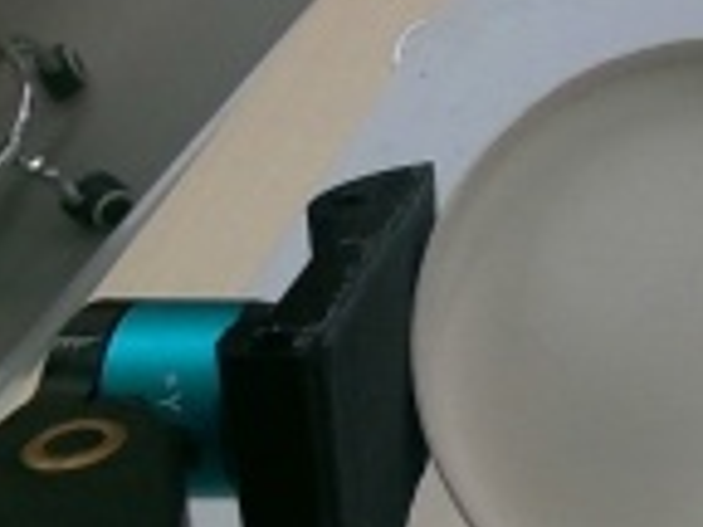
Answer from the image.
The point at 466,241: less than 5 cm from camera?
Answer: No.
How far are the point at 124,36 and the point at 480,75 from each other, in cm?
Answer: 108.0 cm.
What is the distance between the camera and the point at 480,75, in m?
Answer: 0.504 m.
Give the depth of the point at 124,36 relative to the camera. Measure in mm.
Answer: 1505 mm.
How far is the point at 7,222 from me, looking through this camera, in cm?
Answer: 142.1 cm.
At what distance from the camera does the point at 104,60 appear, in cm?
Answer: 149.0 cm.
